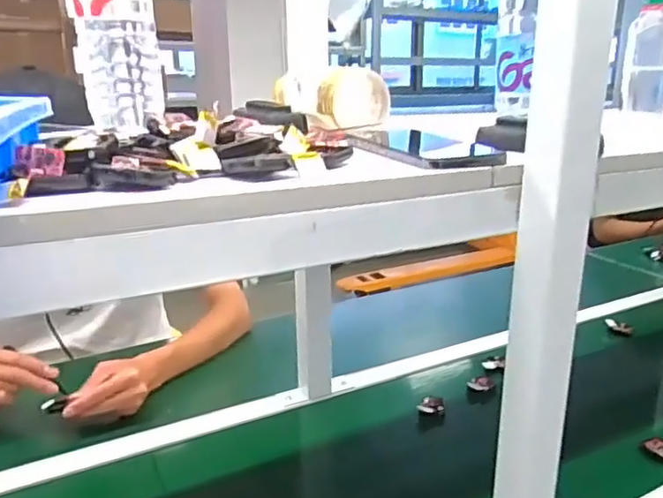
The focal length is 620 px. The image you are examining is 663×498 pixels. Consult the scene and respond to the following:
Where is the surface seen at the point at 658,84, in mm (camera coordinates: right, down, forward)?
(431, -217, 793)

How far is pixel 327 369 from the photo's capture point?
90.7 cm

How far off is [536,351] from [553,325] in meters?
0.028

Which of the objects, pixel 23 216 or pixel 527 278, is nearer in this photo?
pixel 23 216

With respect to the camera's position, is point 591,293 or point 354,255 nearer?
point 354,255

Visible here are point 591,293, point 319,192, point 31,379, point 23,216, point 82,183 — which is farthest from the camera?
point 591,293

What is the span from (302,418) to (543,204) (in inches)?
24.08

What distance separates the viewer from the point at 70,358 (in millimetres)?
1132

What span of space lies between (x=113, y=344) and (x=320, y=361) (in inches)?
18.45

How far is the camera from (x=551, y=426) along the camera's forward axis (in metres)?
0.521

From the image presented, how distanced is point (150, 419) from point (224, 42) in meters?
2.076

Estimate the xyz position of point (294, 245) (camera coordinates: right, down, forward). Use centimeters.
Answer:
(-2.4, -0.2, 41.0)

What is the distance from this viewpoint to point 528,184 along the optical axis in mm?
477

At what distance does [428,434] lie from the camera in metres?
0.890

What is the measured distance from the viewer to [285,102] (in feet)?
2.248

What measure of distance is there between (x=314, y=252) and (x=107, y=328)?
0.870 m

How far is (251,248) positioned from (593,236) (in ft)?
5.403

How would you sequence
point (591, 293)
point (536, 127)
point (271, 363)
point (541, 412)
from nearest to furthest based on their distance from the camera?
1. point (536, 127)
2. point (541, 412)
3. point (271, 363)
4. point (591, 293)

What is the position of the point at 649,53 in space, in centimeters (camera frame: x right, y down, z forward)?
(43.5, -26.8, 82.5)

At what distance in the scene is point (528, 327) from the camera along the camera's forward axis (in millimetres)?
498

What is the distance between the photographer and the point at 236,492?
1217 mm

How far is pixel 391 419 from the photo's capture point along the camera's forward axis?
91.3 cm
